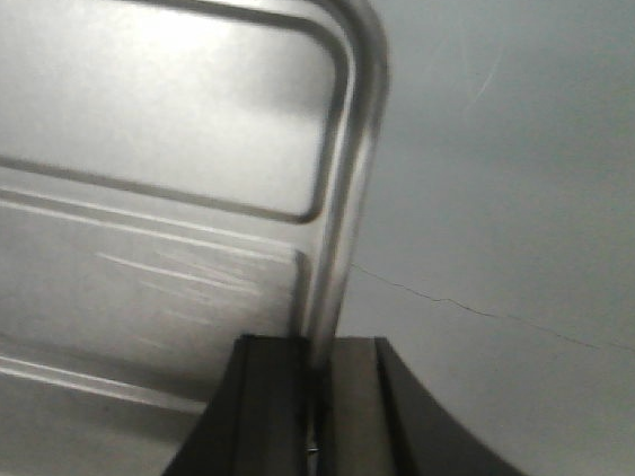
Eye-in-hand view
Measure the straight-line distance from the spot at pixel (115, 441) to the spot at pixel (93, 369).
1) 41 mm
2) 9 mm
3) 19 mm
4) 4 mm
3) 19 mm
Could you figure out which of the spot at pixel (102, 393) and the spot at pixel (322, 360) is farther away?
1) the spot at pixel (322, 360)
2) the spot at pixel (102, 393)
2) the spot at pixel (102, 393)
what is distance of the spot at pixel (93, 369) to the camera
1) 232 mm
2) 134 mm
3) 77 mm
2) 134 mm
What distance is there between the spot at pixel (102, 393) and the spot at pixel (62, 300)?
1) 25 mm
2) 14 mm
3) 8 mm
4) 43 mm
1) 25 mm
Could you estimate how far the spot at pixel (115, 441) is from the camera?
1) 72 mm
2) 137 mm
2) 137 mm
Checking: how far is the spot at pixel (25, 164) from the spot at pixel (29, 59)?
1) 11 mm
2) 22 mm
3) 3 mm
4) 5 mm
2) 22 mm
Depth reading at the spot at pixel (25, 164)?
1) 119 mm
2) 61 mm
1) 119 mm
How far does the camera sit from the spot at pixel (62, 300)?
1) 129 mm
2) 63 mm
1) 129 mm
